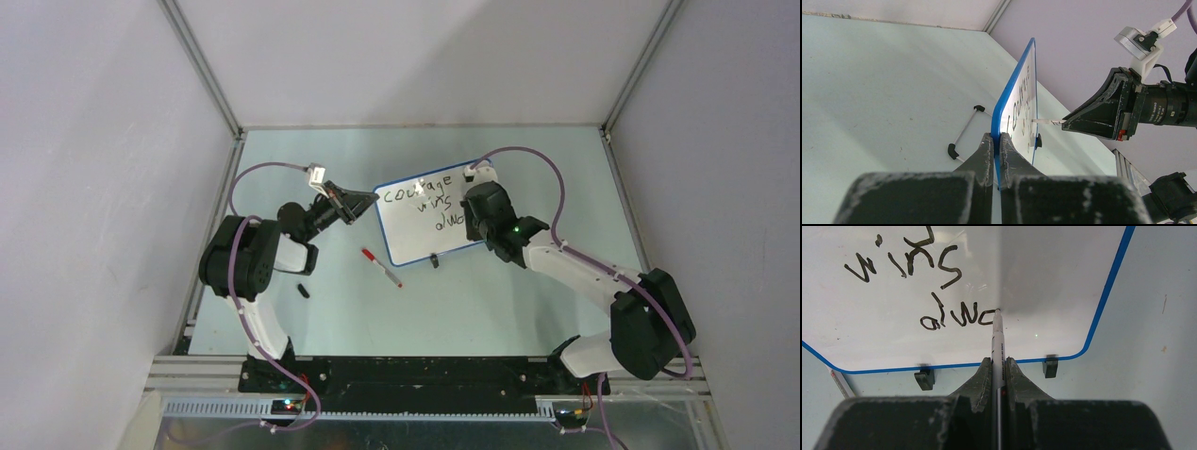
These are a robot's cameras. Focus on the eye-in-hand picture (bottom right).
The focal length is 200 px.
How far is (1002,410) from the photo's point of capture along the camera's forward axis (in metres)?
0.099

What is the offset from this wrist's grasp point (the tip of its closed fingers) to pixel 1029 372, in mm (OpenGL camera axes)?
(37, -27, -110)

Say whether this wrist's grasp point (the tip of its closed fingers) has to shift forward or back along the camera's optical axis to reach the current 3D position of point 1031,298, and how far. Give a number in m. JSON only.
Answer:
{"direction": "forward", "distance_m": 0.020}

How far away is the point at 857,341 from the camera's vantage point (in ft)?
0.664

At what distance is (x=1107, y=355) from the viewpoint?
0.846 ft

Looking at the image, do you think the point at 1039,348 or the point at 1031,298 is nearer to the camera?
the point at 1031,298

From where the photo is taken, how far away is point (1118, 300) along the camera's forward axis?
0.845ft

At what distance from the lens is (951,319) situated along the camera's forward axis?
0.185 metres

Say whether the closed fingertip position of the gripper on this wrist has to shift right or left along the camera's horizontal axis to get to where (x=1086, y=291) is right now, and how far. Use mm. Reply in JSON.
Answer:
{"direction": "right", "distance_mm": 72}

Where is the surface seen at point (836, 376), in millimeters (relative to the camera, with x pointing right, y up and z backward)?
(-213, -49, -257)

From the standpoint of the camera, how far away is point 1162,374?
0.843 feet

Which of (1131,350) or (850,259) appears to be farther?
(1131,350)

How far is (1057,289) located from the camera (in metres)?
0.163

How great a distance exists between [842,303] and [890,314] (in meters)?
0.037

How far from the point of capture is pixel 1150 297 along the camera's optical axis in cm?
25.7

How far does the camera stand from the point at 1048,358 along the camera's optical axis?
0.232 m

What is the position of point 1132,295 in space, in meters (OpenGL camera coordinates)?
(0.170, 0.057, -0.257)

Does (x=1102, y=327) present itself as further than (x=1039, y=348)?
Yes

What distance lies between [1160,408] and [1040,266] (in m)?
0.252

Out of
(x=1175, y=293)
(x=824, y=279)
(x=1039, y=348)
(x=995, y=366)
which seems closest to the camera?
(x=995, y=366)

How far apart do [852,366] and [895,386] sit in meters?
0.055

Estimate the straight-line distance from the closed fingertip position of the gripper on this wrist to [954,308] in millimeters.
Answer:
65

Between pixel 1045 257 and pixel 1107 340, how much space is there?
6.61 inches

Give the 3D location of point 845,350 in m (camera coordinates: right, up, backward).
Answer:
(-0.166, -0.013, -0.212)

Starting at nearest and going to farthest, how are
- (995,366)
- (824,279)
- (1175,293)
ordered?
(995,366), (824,279), (1175,293)

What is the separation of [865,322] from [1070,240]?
187mm

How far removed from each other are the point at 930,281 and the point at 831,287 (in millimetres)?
78
